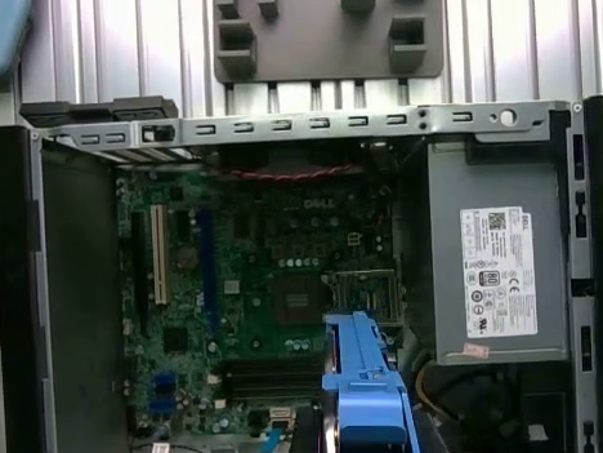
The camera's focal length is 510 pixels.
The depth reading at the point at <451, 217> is 30.1 cm.
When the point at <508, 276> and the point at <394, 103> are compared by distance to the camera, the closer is the point at <508, 276>.
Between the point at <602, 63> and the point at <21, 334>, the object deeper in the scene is the point at <602, 63>.
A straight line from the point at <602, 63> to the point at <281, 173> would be 33.8 cm long.
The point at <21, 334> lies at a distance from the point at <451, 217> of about 26.4 cm.
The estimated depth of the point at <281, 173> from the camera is 30.5 cm.
